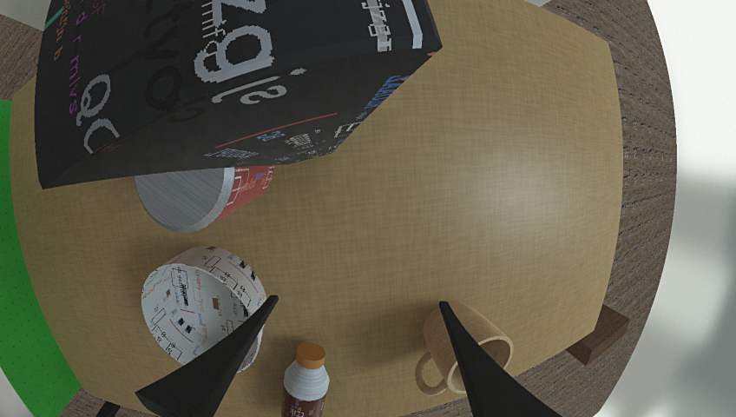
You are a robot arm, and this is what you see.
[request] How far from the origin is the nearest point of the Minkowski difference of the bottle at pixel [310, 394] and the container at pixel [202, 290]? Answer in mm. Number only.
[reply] 40
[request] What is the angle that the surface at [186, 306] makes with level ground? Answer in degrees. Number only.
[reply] 0
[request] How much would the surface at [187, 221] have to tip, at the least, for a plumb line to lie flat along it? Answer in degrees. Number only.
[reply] 89
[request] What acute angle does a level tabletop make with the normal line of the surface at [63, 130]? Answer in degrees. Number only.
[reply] 90
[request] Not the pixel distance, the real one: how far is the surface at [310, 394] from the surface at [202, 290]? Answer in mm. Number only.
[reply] 158
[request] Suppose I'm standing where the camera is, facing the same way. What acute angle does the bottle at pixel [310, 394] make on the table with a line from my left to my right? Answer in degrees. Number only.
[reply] 77
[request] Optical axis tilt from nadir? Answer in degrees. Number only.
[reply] 14
